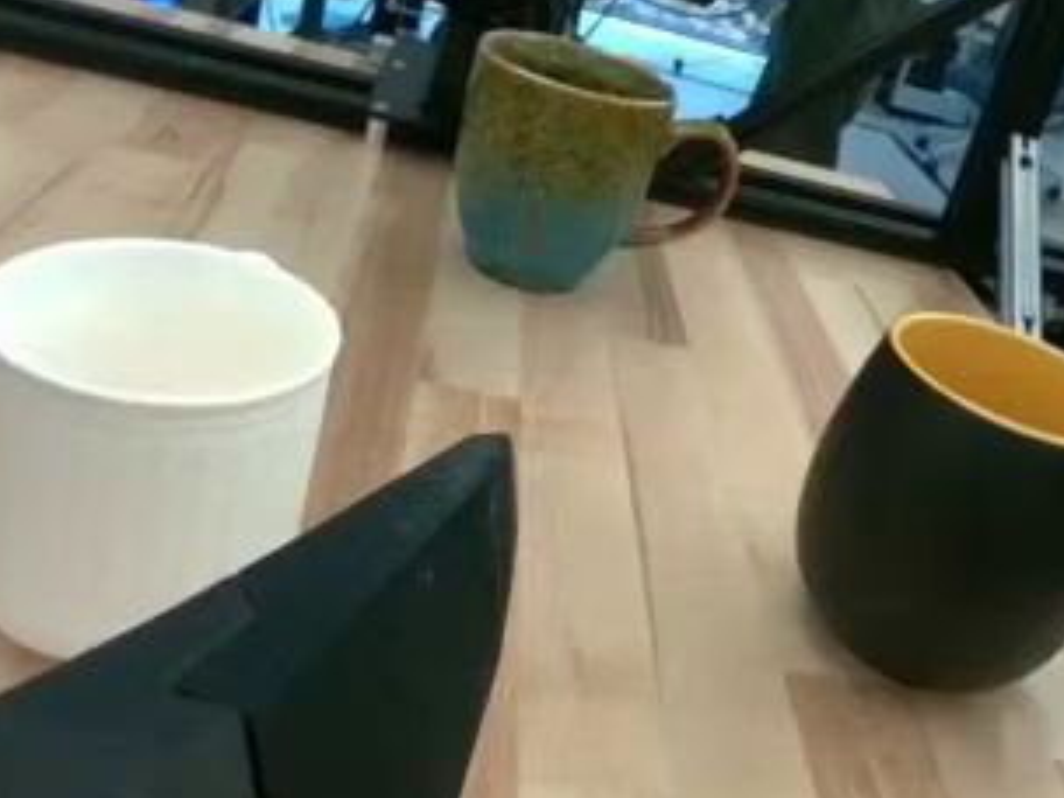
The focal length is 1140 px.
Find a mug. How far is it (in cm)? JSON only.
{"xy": [572, 131], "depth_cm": 54.7}
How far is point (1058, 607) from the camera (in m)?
0.360
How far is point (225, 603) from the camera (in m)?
0.071
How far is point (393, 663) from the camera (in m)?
0.075
